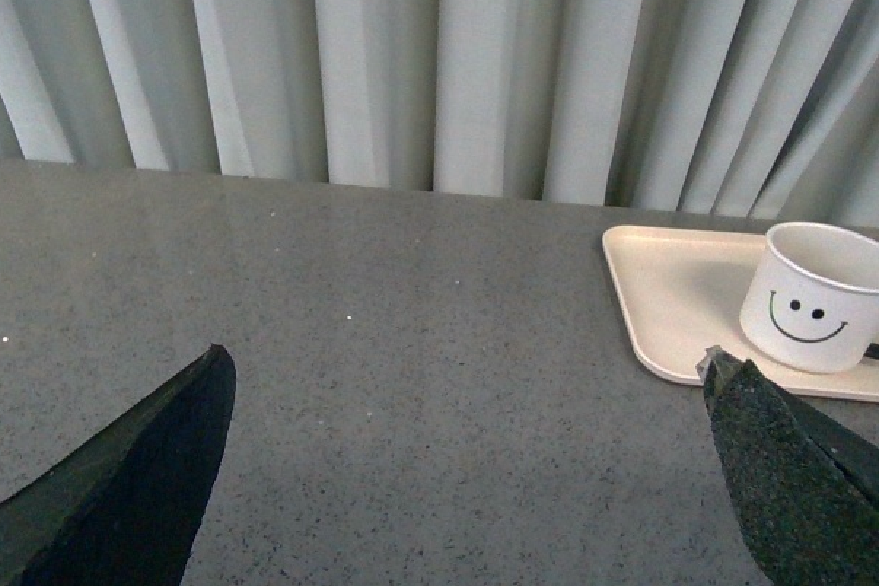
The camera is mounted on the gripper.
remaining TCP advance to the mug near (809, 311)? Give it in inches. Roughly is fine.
Looks like 10 inches.
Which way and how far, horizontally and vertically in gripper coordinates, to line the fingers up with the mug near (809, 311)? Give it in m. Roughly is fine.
In the gripper frame, pointing the fingers straight at the mug near (809, 311) calls for a shift of 0.28 meters right and 0.18 meters down.
